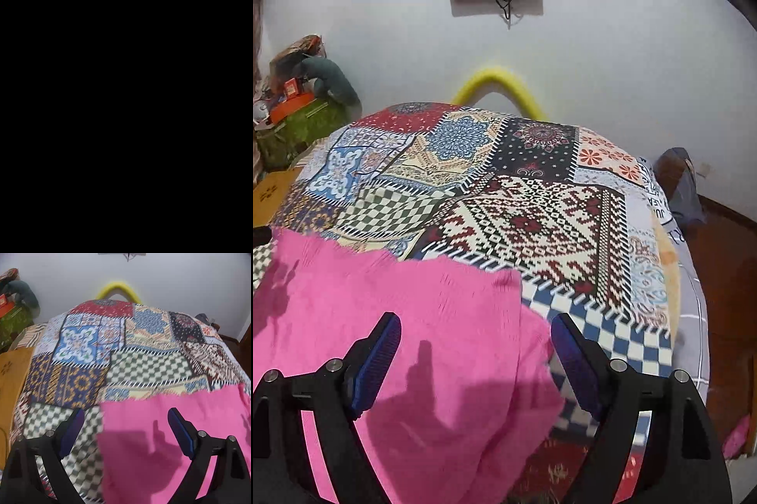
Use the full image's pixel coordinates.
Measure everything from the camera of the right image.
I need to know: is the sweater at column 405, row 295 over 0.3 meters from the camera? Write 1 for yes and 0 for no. 0
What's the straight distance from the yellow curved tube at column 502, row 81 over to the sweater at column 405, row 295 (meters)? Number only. 1.190
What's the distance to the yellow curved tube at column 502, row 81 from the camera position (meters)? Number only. 0.970
